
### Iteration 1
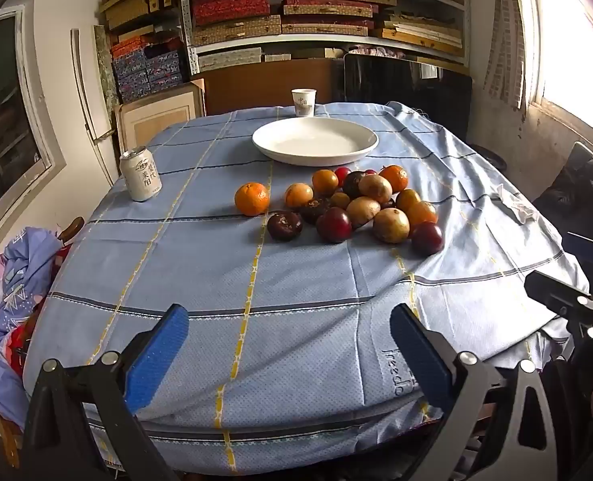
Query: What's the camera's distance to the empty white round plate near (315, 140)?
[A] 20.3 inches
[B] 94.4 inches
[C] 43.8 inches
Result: A
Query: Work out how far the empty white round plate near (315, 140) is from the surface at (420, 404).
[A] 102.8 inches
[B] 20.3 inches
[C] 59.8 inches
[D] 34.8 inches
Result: B
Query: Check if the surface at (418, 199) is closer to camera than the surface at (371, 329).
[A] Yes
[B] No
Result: B
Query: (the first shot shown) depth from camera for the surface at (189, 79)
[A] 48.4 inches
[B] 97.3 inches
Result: A

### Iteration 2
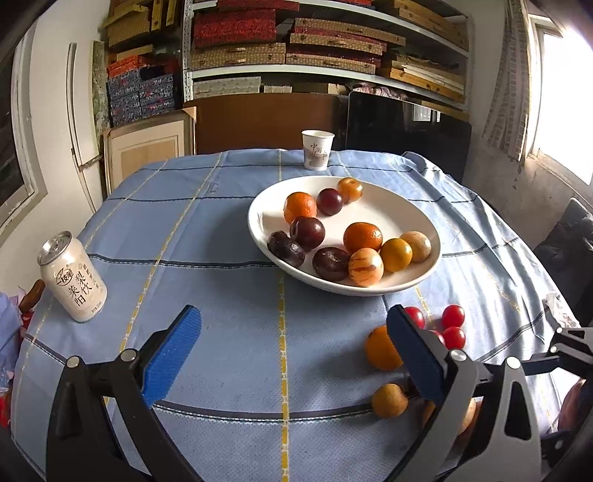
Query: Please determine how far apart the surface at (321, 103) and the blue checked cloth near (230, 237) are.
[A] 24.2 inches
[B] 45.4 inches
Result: B
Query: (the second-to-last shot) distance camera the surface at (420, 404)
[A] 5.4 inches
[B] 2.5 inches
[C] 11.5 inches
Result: A
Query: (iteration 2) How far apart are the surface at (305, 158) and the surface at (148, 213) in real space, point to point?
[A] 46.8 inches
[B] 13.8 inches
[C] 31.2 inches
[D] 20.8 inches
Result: B
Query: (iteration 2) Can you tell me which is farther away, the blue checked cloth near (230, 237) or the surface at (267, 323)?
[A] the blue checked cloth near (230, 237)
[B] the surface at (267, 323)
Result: A
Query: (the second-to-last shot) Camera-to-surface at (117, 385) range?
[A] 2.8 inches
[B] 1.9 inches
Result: B
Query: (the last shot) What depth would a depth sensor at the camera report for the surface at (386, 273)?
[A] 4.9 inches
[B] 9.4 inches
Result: B
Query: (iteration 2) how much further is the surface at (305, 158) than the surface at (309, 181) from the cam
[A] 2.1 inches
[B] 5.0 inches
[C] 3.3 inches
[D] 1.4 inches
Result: B
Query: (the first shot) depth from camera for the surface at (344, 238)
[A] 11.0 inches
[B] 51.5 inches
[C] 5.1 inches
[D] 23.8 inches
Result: A
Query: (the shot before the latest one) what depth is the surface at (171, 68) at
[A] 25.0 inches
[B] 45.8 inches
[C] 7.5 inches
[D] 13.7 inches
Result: B
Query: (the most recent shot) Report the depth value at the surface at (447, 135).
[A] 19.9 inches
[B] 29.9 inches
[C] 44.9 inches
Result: C
